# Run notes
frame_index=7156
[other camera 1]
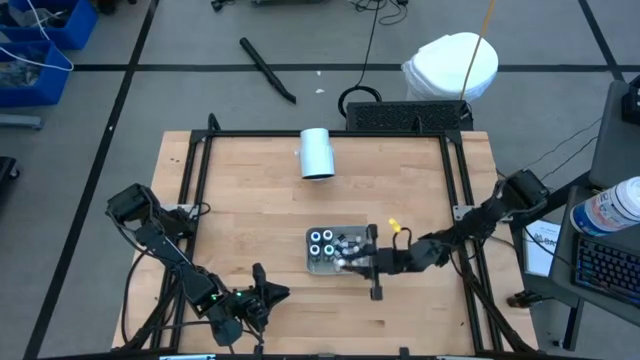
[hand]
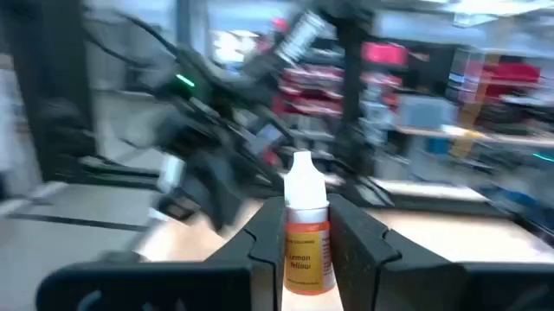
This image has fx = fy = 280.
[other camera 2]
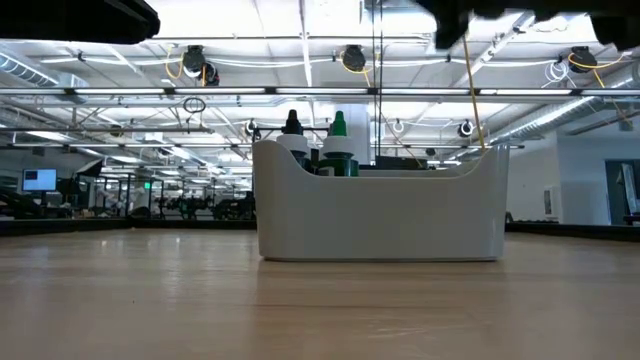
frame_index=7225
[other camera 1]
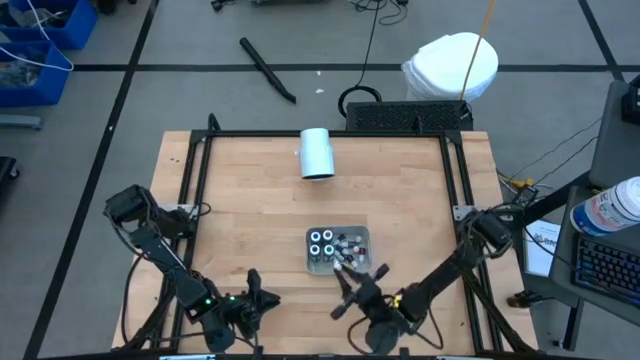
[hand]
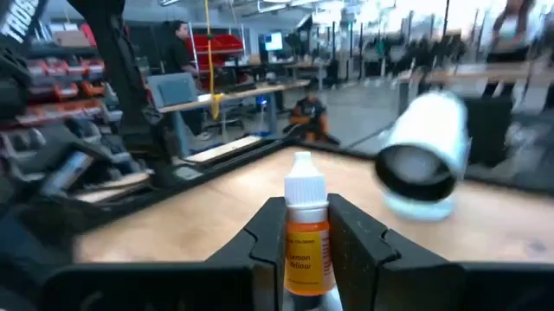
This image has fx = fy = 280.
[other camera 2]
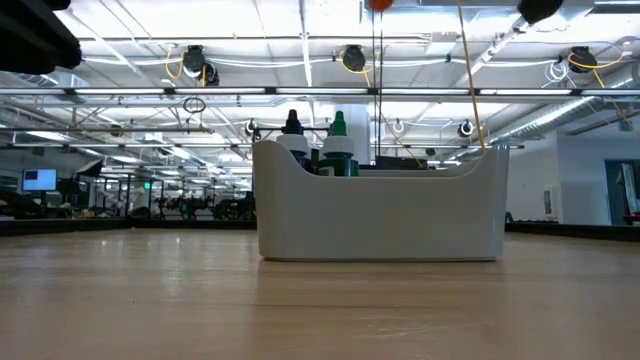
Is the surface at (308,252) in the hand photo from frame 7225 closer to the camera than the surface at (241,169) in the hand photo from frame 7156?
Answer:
yes
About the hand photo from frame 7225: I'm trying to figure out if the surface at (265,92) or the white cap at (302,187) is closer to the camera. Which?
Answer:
white cap at (302,187)
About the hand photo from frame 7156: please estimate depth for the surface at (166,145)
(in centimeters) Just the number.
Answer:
29.4
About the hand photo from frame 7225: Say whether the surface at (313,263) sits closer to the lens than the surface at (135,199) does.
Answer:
yes
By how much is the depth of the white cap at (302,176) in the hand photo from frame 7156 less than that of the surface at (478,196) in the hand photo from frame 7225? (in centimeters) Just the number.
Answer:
38.5
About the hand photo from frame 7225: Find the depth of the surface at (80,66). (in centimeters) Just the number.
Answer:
170.7
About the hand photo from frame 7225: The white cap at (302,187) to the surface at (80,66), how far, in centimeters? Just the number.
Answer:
210.5
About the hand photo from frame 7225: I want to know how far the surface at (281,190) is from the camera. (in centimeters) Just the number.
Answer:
55.3
